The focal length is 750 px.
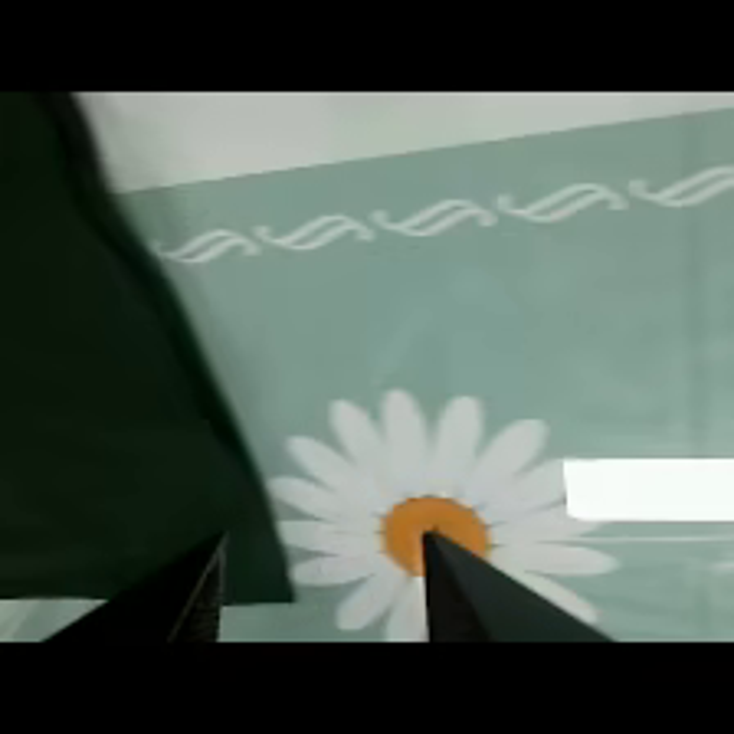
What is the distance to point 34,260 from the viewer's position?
240 millimetres

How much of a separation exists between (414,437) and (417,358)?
0.095ft

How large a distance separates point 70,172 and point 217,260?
0.050 meters

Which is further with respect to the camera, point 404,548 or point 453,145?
point 404,548

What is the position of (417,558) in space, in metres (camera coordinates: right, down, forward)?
(0.036, 0.055, 0.275)

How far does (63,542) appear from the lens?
0.303 meters

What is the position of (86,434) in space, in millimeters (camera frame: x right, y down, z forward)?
(-84, 9, 273)

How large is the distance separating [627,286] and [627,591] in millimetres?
112

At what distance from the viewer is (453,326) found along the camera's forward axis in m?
0.229

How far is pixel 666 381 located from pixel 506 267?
0.060 meters

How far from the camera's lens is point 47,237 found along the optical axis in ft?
0.770

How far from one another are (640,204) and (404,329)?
2.90 inches

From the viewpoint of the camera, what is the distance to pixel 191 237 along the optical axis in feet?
0.748

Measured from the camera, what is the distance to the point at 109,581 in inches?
12.21

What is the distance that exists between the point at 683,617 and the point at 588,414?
0.289 ft

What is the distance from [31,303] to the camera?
24.8 centimetres

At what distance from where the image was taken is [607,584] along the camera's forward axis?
0.865 ft

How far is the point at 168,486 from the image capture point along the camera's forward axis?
0.914ft

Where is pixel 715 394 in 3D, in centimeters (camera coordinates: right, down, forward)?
(11.8, -0.4, 22.5)
